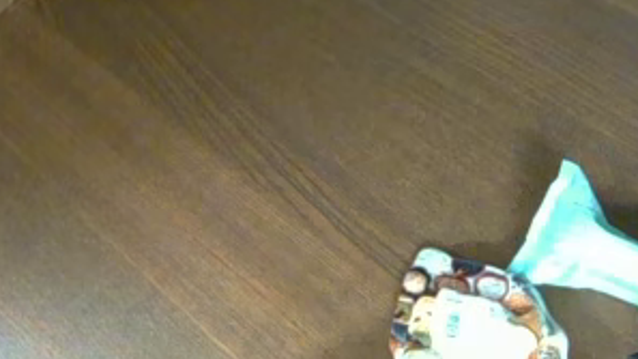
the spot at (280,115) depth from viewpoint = 0.526 metres
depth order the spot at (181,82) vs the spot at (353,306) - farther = The spot at (181,82)
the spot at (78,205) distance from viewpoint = 0.512 metres
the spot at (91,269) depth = 0.490 metres
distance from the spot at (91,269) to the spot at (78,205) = 0.053 metres
